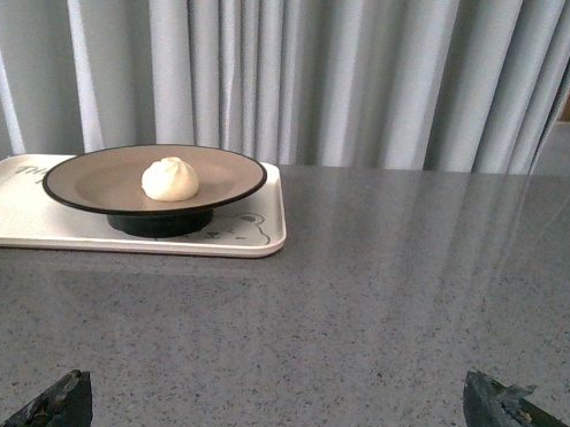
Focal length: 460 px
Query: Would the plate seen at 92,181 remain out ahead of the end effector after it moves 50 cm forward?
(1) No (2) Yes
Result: (1) No
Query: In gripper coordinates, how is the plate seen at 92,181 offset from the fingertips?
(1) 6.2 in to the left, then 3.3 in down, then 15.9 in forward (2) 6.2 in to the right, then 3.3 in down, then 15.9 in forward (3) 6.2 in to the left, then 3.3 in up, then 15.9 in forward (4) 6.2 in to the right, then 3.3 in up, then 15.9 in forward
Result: (1) 6.2 in to the left, then 3.3 in down, then 15.9 in forward
